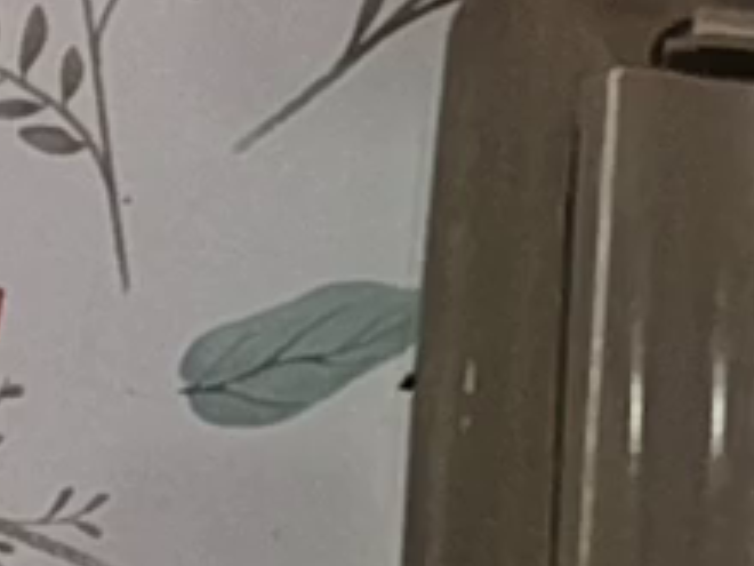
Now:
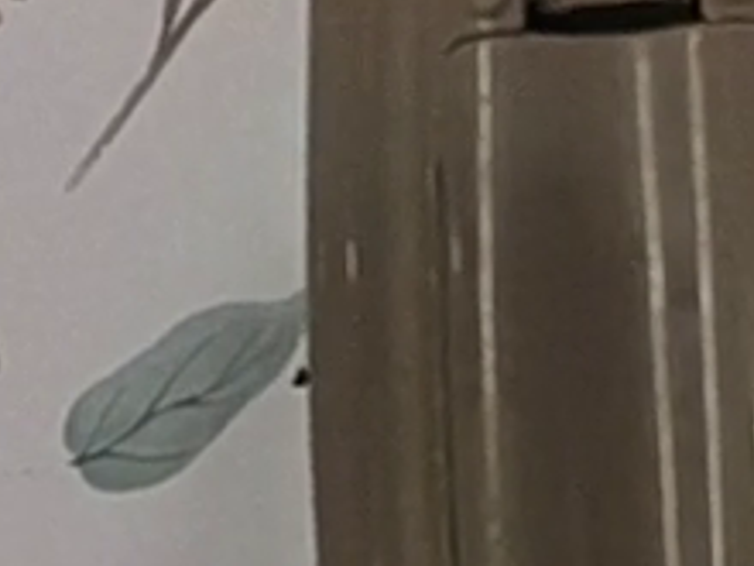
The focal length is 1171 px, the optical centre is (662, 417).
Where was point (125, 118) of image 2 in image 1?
[302, 103]
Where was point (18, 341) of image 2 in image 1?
[154, 272]
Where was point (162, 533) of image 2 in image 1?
[258, 471]
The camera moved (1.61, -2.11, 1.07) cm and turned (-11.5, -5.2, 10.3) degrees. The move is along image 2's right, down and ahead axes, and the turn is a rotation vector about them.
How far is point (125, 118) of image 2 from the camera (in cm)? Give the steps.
In image 1: (302, 103)
Lens distortion: too large to triangulate
Depth ~ 10.1 cm
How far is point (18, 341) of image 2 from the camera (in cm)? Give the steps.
In image 1: (154, 272)
Lens distortion: too large to triangulate
Depth ~ 10.0 cm
